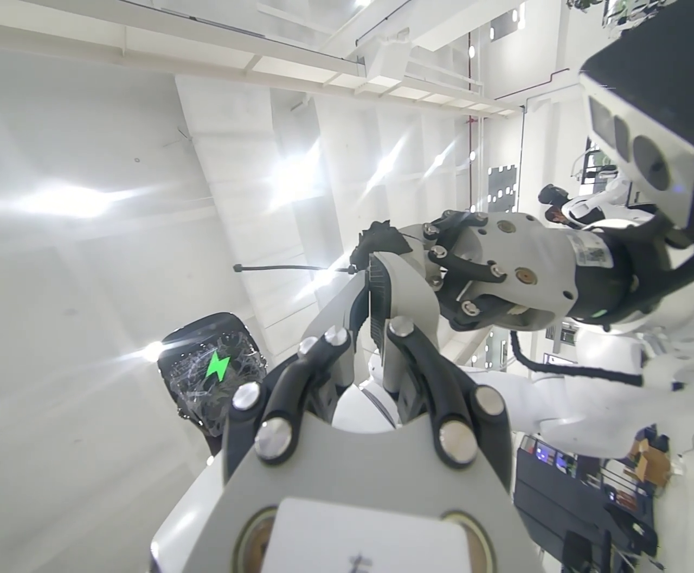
how far the surface at (x=201, y=97) from the surface at (x=407, y=156)
(in feet) Format: JSON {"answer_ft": 16.0}
how far the surface at (x=275, y=71) from the surface at (x=380, y=84)
(in feet) Format: JSON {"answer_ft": 7.8}
how far the surface at (x=602, y=545) from the surface at (x=431, y=69)
(in feet) Format: JSON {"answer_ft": 29.9}
How far does the camera sit from the surface at (x=275, y=71), in feet? Format: JSON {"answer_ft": 14.7}
How far away does the surface at (x=602, y=545) sit from the point where this was shot, in feet? Format: JSON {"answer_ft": 9.0}
Which of the surface at (x=446, y=373) and the surface at (x=201, y=97) is the camera farther from? Format: JSON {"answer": "surface at (x=201, y=97)"}
What's the depth of the surface at (x=431, y=69) in this frame, in feet? Format: JSON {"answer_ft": 20.5}
